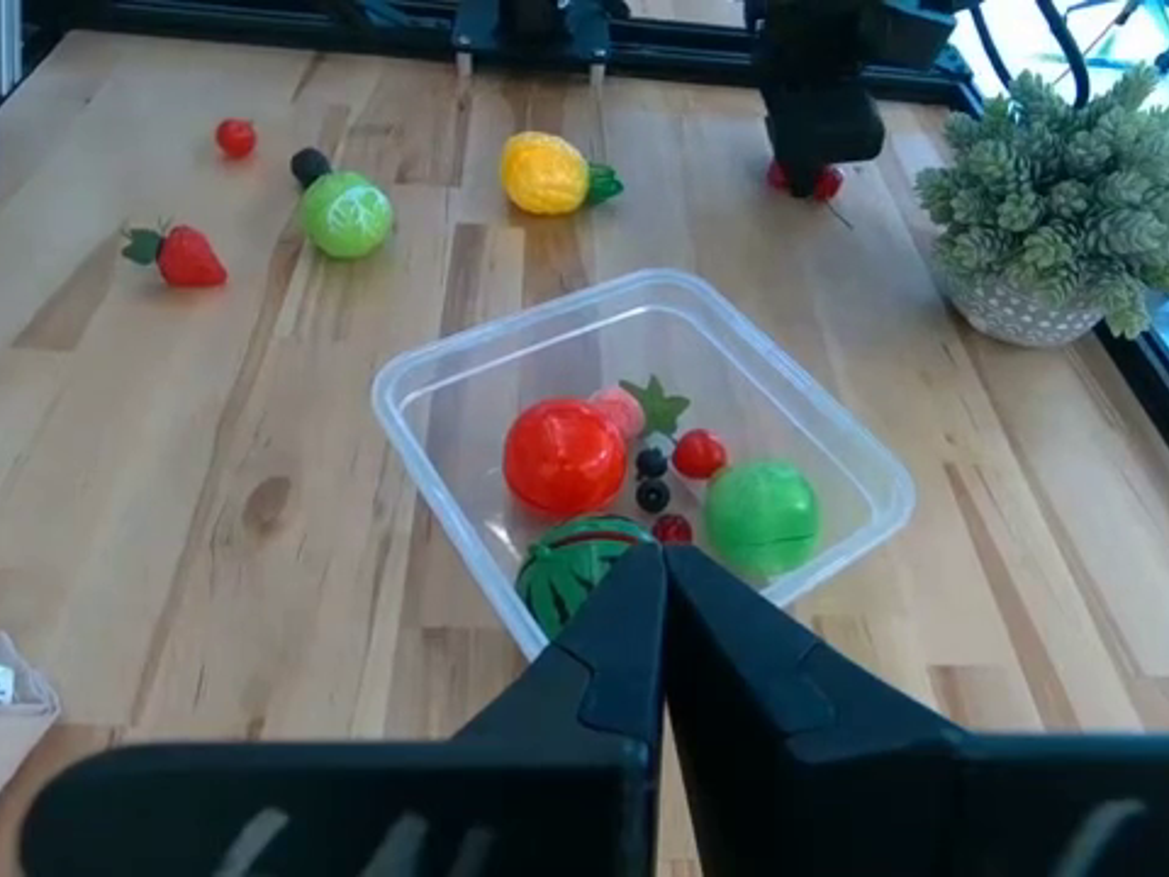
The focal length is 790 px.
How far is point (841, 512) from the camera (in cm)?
38.9
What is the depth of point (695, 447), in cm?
36.0
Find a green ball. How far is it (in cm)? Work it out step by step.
Position in the image: (761, 510)
Opposite edges: (748, 464), (776, 577)
Span in pixels = √((776 − 748)² + (577 − 464)²) = 116 px
True span ≈ 4.6 cm
Depth = focal length × true span ÷ span in pixels = 790 × 4.6 ÷ 116 = 31.3 cm
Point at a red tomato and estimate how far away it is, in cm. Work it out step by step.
Position in the image: (568, 456)
Opposite edges: (502, 460), (624, 460)
Span in pixels = 624 − 502 = 122 px
True span ≈ 5.2 cm
Depth = focal length × true span ÷ span in pixels = 790 × 5.2 ÷ 122 = 33.7 cm
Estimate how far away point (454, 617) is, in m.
0.330
